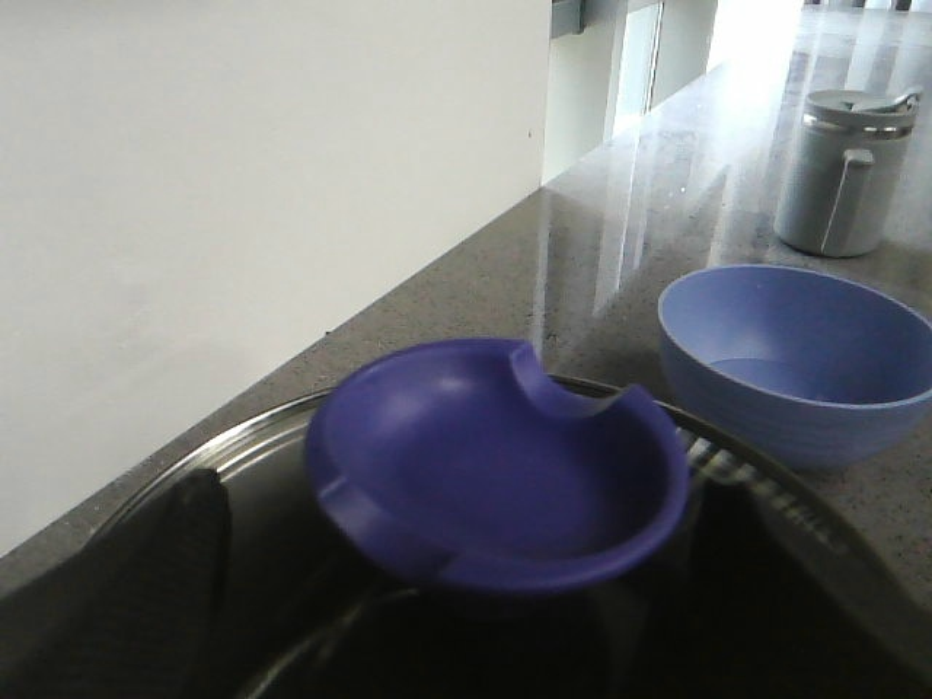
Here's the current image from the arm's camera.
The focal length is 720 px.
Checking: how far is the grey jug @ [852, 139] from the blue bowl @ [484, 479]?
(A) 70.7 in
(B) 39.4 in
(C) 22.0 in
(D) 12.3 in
(C) 22.0 in
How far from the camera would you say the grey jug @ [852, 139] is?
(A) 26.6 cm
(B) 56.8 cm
(B) 56.8 cm
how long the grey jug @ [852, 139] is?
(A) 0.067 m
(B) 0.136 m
(B) 0.136 m
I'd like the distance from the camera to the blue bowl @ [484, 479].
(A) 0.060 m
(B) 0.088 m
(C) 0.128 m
(C) 0.128 m
